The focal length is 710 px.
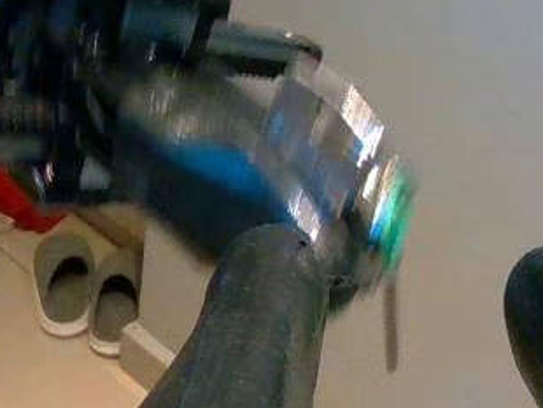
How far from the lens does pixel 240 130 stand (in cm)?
13.5

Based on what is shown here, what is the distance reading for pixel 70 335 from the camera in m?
1.214

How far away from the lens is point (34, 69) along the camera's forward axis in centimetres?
16.3

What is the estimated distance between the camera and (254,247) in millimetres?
93

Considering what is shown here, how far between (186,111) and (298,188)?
0.031 metres

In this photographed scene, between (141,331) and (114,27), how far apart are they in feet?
3.376

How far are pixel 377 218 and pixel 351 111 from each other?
2.4cm

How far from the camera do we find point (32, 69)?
16.4 cm

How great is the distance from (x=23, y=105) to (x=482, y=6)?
0.525 metres

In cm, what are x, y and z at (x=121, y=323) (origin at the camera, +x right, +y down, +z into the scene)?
(-23.7, 19.1, 118.7)

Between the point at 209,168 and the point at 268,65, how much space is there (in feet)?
0.224

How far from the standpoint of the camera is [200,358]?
0.070m

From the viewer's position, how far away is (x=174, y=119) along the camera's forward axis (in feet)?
0.456

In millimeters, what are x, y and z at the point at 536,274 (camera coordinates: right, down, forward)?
(35, 9, 89)

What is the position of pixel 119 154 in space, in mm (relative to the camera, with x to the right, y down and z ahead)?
(-31, -10, 152)

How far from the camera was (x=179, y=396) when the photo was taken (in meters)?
0.066

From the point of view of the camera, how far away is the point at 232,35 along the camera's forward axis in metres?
0.180
